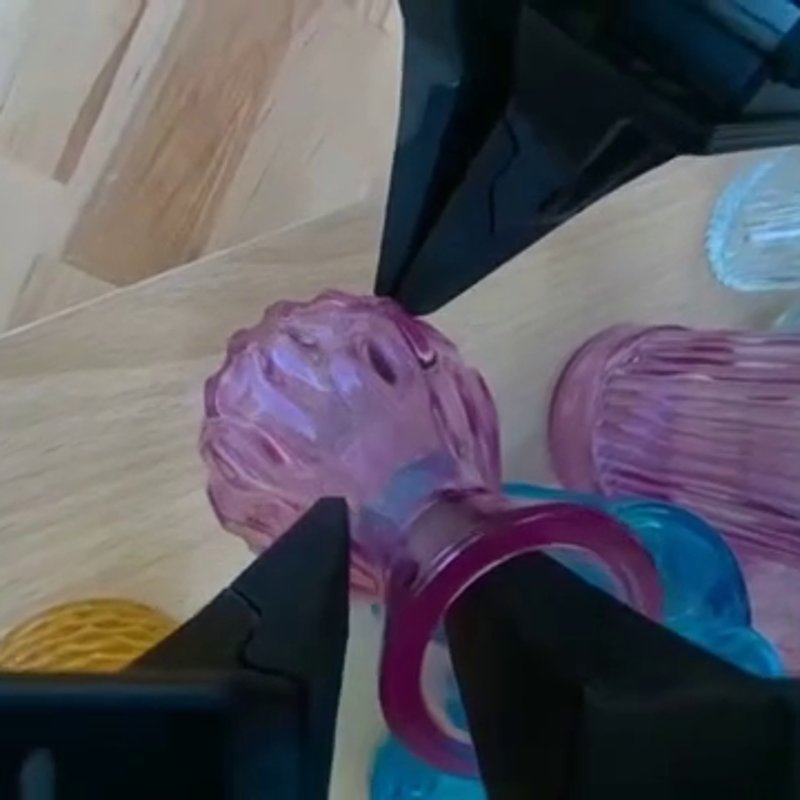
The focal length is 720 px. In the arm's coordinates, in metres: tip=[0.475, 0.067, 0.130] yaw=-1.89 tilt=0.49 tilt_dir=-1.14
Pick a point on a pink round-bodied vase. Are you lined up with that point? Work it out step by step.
Pink round-bodied vase: at (352, 418)
Where the gripper would land: (406, 532)
Offset right in the picture ≈ -0.002 m
Offset up in the picture ≈ 0.016 m
Picture right, in the arm's axes = (cos(yaw), sin(yaw)) = (cos(-1.89), sin(-1.89)) = (-0.314, -0.949)
Picture up, in the arm's axes = (-sin(yaw), cos(yaw)) = (0.949, -0.314)
Move = offset right × picture right + offset up × picture up = -0.002 × (-0.314, -0.949) + 0.016 × (0.949, -0.314) = (0.016, -0.003) m
New position = tip + move = (0.475, 0.067) + (0.016, -0.003) = (0.491, 0.064) m
Length of the move = √(0.016² + (-0.003)²) = 0.016 m
Lined up (within 0.02 m)? 0.016 < 0.02, so yes
